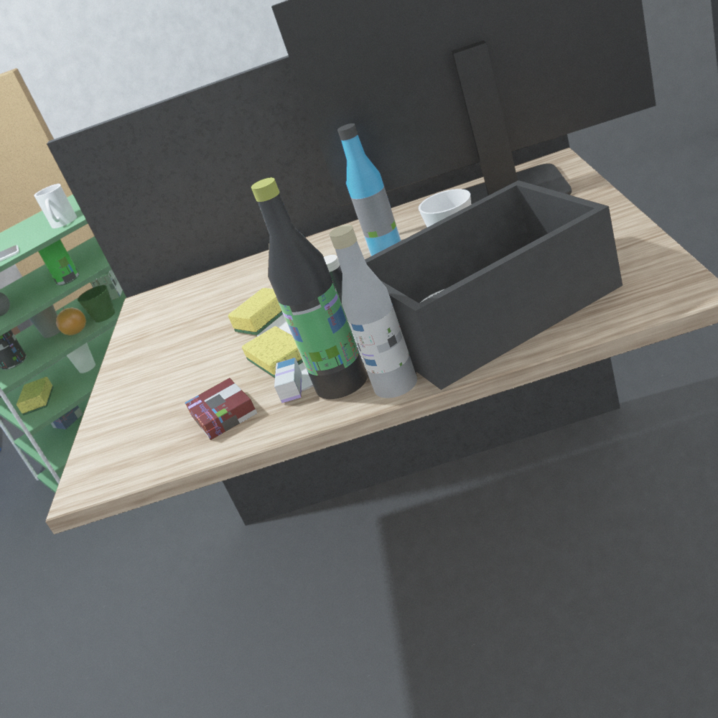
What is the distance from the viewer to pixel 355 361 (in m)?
1.119

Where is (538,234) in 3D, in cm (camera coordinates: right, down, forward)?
(26.8, -18.6, 124.8)

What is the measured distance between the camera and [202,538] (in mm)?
2088

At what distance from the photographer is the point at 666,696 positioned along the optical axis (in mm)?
1364

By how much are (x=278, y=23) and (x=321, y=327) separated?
585 millimetres

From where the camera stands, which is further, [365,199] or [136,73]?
[136,73]

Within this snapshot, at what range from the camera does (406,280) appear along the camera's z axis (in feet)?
3.970

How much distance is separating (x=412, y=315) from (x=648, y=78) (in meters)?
0.718

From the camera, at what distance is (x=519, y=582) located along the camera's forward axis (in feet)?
5.436

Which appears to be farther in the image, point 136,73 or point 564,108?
point 136,73

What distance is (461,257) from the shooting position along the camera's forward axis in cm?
123.7

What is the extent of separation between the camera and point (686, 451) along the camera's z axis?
181.3 cm

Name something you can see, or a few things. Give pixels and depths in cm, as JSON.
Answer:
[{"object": "box", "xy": [220, 408], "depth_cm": 115.7}]

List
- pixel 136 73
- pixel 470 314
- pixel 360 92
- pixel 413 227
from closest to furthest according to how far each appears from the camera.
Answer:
pixel 470 314 → pixel 360 92 → pixel 413 227 → pixel 136 73

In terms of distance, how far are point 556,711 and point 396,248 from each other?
0.829 meters

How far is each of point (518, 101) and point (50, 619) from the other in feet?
5.203

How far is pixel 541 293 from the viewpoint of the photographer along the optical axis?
1083 millimetres

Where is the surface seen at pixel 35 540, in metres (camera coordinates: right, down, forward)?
(-0.897, 0.503, 2.315)
